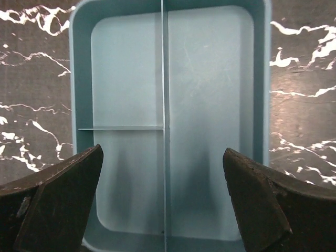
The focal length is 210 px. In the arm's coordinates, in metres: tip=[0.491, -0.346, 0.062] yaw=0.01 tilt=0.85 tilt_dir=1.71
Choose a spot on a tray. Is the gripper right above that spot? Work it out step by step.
Tray: at (210, 79)
Where the gripper would land: (168, 147)
Offset right in the picture: about 0.037 m
Offset up in the picture: about 0.060 m
Picture right, in the arm's axes = (cos(yaw), sin(yaw)) = (cos(0.01), sin(0.01)) = (1.000, 0.010)
Picture up, in the arm's axes = (-sin(yaw), cos(yaw)) = (-0.010, 1.000)
Move = offset right * picture right + offset up * picture up = 0.037 * (1.000, 0.010) + 0.060 * (-0.010, 1.000) = (0.036, 0.060) m
Target = tip + move = (0.491, -0.346) + (0.036, 0.060) = (0.527, -0.286) m
Length of the move = sqrt(0.036^2 + 0.060^2) = 0.070 m
Lined up (within 0.02 m)? 0.070 >= 0.02, so no
